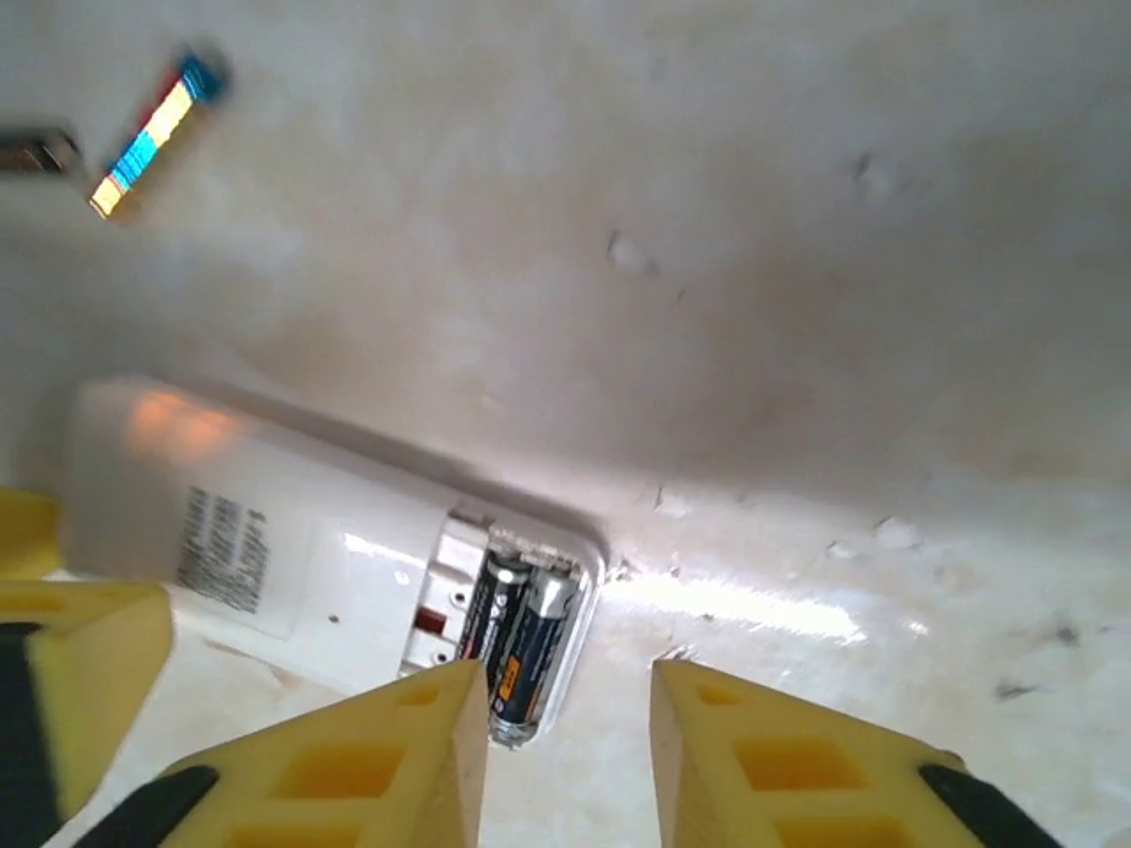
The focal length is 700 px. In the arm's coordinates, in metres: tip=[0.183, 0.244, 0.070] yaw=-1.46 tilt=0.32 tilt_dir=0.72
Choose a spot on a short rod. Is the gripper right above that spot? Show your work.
Short rod: pixel (154, 115)
Spot straight below the gripper: (622, 533)
Gap right in the picture ≈ -0.100 m
Gap up in the picture ≈ 0.093 m
Picture right, in the arm's axes = (cos(yaw), sin(yaw)) = (cos(-1.46), sin(-1.46)) = (0.111, -0.994)
Picture up, in the arm's axes = (-sin(yaw), cos(yaw)) = (0.994, 0.111)
Move = gap right × picture right + gap up × picture up = -0.100 × (0.111, -0.994) + 0.093 × (0.994, 0.111) = (0.081, 0.110) m
Target = tip + move = (0.183, 0.244) + (0.081, 0.110) = (0.264, 0.354) m
Length of the move = √(0.081² + 0.110²) = 0.137 m
Lined up (within 0.02 m)? 0.137 ≥ 0.02, so no
